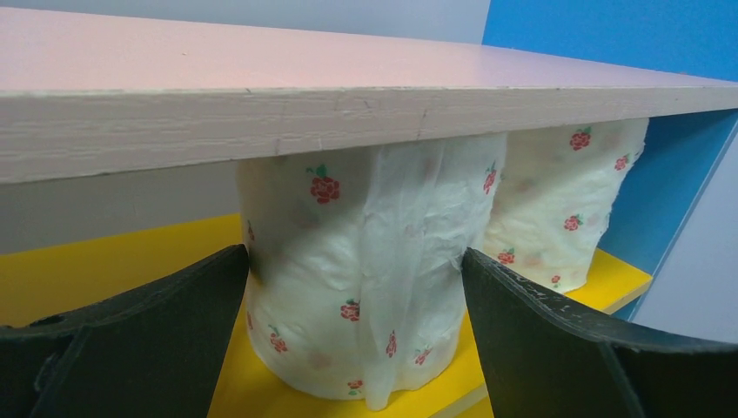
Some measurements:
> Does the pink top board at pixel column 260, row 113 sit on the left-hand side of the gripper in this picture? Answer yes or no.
yes
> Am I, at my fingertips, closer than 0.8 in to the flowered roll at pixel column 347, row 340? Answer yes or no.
no
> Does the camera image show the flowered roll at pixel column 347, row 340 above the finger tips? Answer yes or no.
no
